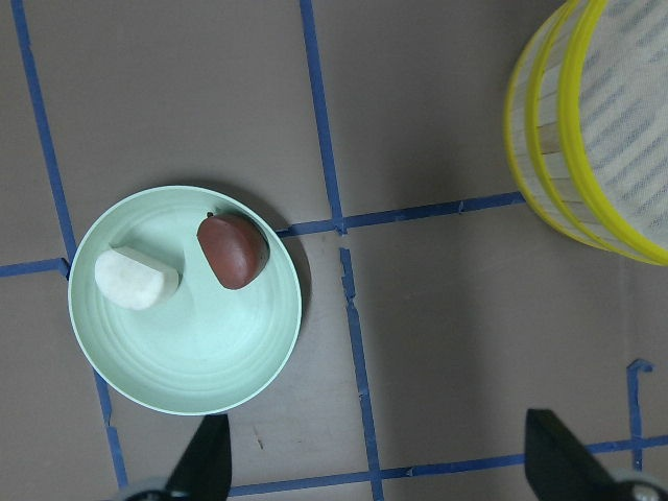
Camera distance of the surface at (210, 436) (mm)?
131 mm
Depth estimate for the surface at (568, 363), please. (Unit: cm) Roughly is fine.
43 cm
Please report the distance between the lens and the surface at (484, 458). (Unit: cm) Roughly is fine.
45 cm
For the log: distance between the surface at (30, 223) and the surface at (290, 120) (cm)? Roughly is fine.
25 cm
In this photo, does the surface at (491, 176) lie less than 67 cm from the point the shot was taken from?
yes
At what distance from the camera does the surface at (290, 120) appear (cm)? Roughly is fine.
41 cm
